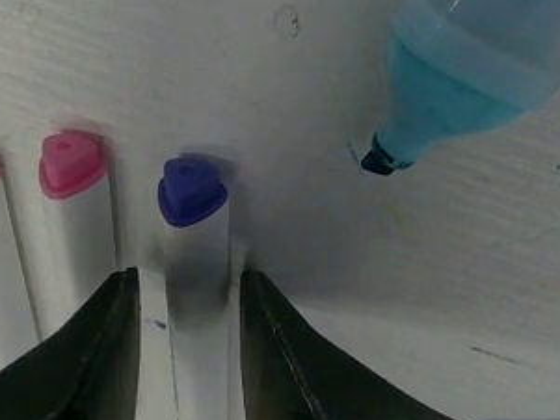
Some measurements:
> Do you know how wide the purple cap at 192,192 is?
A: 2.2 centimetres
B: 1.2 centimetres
B
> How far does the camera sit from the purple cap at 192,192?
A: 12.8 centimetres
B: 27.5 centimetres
A
